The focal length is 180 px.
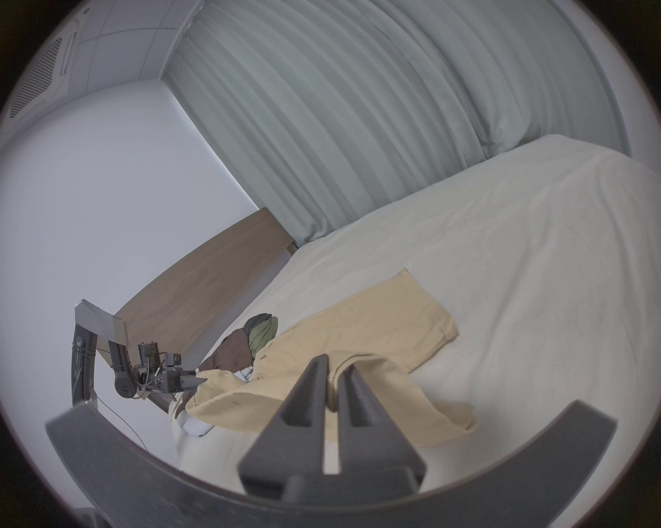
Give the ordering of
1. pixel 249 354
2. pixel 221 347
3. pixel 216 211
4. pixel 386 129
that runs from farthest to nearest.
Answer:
pixel 216 211 → pixel 386 129 → pixel 221 347 → pixel 249 354

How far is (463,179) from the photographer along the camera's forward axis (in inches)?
25.66

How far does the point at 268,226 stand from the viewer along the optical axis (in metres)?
1.397

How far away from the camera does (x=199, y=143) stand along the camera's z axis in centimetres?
113.5

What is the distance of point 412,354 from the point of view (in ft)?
0.754

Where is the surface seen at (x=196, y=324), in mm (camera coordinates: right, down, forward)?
(-735, 328, 809)

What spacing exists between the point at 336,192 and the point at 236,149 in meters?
0.886

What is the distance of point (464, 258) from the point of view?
0.321 metres

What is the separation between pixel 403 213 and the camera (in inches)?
30.23

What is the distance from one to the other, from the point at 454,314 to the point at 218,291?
44.85 inches

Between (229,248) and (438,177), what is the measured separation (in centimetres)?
140.0

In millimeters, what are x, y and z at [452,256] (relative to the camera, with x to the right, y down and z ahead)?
(276, -18, 351)

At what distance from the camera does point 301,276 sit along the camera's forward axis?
0.878 meters

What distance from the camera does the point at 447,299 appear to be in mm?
276

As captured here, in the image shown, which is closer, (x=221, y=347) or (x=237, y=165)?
(x=221, y=347)

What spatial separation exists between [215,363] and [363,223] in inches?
38.92

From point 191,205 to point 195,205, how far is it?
0.028 m

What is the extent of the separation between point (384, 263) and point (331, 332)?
25.8cm

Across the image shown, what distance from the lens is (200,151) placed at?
3.750 ft

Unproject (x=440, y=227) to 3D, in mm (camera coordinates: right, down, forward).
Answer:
(334, -113, 479)

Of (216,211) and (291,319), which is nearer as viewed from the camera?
(291,319)

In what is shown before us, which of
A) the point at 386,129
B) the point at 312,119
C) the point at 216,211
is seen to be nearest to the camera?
the point at 386,129

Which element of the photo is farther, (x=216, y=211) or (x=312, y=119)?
(x=216, y=211)
